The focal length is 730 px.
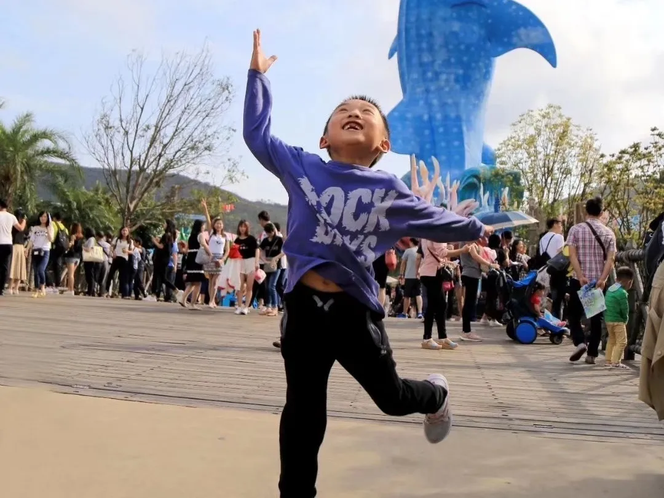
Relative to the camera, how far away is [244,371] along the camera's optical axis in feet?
19.2

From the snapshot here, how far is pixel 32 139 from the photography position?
27.2m

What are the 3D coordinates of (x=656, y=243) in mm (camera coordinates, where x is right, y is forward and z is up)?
(1916, 4297, 31)

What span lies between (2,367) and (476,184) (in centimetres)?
3546

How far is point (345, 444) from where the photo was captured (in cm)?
359

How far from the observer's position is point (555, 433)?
4.08 metres

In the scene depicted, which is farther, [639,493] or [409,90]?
[409,90]

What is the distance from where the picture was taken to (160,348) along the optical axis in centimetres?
706

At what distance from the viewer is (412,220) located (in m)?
2.66

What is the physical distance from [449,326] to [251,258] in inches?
139

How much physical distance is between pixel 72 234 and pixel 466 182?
85.9 feet

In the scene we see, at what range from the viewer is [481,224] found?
277 cm

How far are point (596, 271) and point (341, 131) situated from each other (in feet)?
16.8

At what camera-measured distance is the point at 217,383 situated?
5.18m

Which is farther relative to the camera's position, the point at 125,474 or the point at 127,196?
the point at 127,196

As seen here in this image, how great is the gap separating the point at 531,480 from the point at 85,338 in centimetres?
565

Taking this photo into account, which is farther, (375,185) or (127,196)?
(127,196)

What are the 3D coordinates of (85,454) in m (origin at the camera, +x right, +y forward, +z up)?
(-1.09, 3.22, -0.91)

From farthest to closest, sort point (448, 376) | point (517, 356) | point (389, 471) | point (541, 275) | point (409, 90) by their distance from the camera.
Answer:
point (409, 90) > point (541, 275) > point (517, 356) > point (448, 376) > point (389, 471)

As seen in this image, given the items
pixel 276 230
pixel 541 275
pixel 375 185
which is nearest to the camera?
pixel 375 185

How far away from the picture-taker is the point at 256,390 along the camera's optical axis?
16.5 ft

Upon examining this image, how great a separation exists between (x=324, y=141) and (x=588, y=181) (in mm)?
27714

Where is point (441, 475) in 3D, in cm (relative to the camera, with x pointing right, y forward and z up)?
(47, 316, -98)
